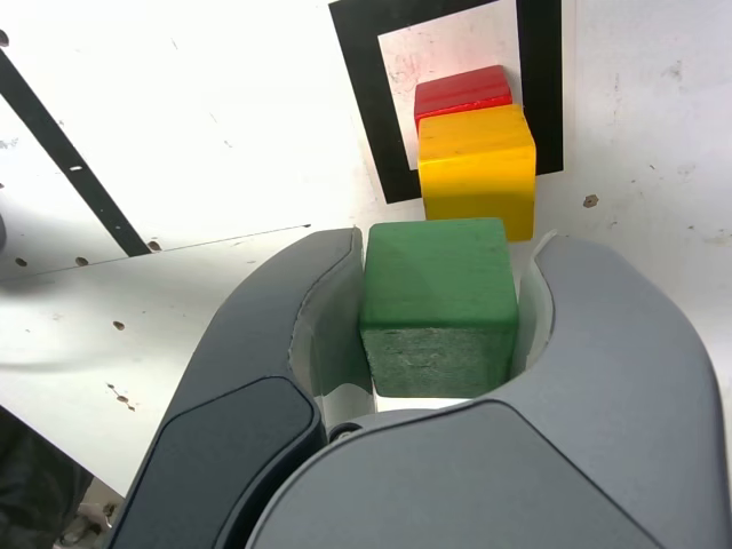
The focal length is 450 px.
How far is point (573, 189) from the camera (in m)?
0.243
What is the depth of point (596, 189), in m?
0.242
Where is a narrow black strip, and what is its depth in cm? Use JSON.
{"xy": [82, 177], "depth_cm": 27.5}
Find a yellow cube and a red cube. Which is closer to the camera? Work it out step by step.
Yellow cube: pixel (476, 153), depth ≈ 15.1 cm
Red cube: pixel (482, 88), depth ≈ 18.8 cm
Comparison: 15.1 < 18.8
Closer: yellow cube
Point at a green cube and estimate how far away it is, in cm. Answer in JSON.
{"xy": [469, 328], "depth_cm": 10.4}
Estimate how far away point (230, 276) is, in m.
0.315
